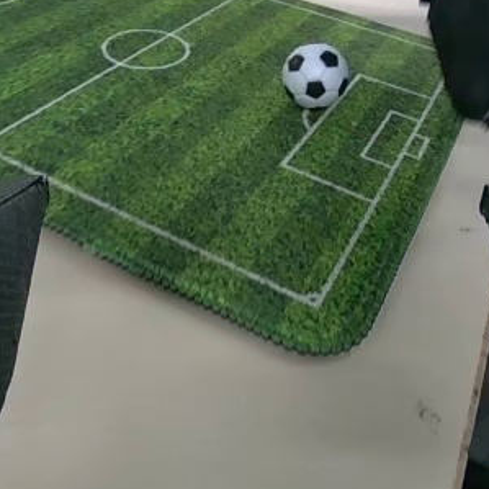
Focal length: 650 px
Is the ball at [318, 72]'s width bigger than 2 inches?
no
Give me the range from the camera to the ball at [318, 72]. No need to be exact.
22 centimetres
